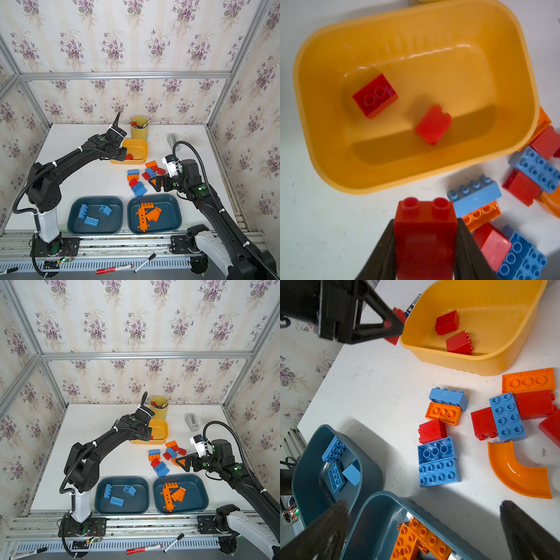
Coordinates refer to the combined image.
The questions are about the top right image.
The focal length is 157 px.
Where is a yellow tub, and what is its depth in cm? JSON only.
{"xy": [322, 135], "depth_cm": 17.1}
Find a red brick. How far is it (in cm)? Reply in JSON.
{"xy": [425, 250], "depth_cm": 7.6}
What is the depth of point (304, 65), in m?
0.16
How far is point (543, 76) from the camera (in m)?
0.24
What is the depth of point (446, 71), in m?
0.23
